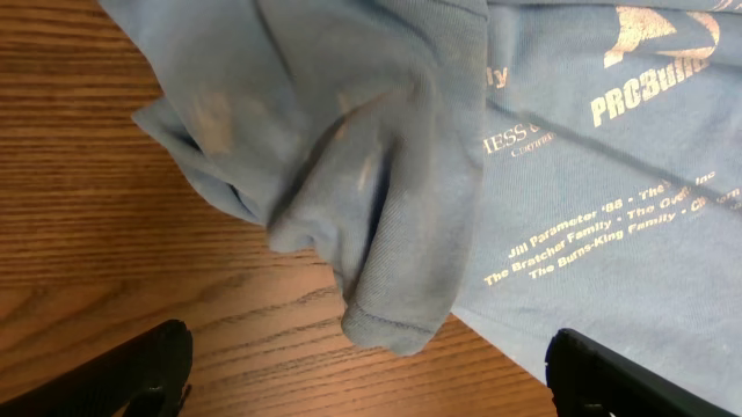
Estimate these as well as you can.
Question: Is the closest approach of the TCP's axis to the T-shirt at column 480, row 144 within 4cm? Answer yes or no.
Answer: No.

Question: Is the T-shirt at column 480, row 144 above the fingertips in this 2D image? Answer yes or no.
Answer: Yes.

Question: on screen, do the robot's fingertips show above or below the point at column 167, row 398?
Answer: Above.

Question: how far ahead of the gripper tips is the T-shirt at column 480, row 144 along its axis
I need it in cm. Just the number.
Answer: 7

